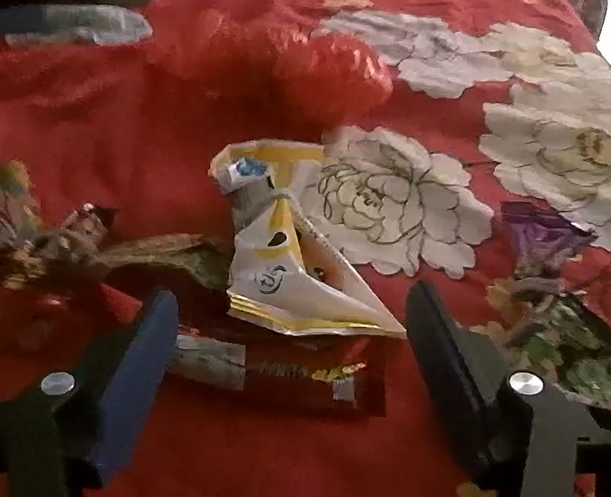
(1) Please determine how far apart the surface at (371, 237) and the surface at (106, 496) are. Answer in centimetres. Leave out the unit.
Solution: 15.7
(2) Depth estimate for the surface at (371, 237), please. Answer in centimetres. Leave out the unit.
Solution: 21.3
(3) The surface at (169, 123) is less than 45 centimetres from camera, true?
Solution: Yes
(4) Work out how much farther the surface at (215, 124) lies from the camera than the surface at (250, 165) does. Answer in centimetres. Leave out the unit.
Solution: 5.4
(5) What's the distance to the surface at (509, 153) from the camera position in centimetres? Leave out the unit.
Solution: 26.5
